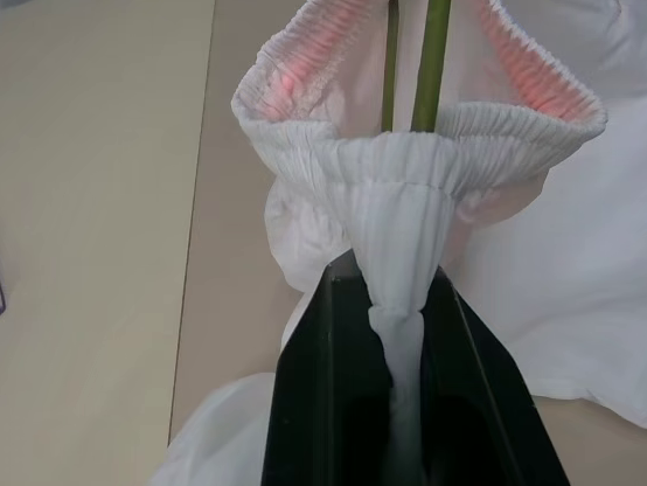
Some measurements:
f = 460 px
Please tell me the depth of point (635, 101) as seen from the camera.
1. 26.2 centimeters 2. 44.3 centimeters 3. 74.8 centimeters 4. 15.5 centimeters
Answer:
1
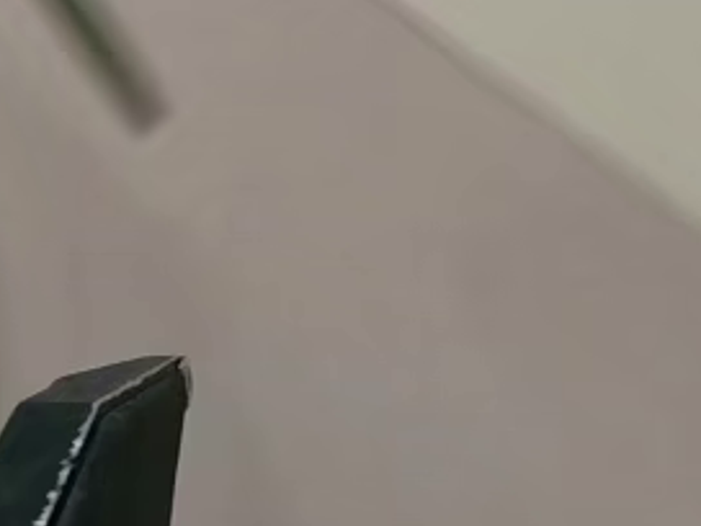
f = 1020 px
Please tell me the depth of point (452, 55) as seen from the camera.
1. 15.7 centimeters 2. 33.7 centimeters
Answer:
2
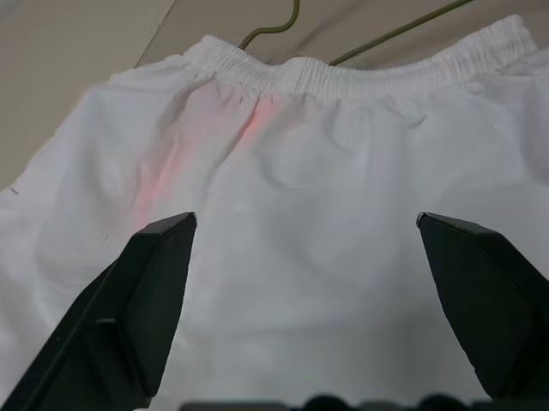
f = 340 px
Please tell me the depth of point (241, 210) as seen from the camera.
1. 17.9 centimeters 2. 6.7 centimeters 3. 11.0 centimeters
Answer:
1
